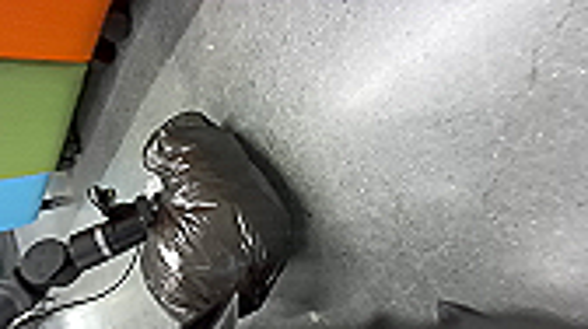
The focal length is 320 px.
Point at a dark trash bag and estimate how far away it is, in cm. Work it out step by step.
Position in the image: (215, 253)
Edge pixels: (160, 219), (289, 223)
Size in pixels = √((289 − 160)² + (223 − 219)²) = 129 px
True size ≈ 18.3 cm
Depth = focal length × true size ÷ size in pixels = 320 × 18.3 ÷ 129 = 45.4 cm
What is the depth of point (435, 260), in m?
0.37
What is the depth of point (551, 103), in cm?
28.2
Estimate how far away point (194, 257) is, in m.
0.43
